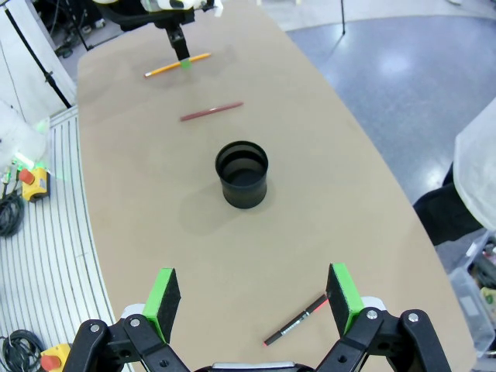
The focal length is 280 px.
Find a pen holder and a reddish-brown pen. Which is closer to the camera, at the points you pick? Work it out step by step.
Pen holder: at (242, 162), depth ~ 48.5 cm
Reddish-brown pen: at (225, 108), depth ~ 59.9 cm
Compare the depths: 48.5 < 59.9
Closer: pen holder
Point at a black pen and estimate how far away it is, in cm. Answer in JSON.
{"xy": [302, 314], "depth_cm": 42.6}
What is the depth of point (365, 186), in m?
0.516
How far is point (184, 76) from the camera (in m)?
0.647
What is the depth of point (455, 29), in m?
2.249
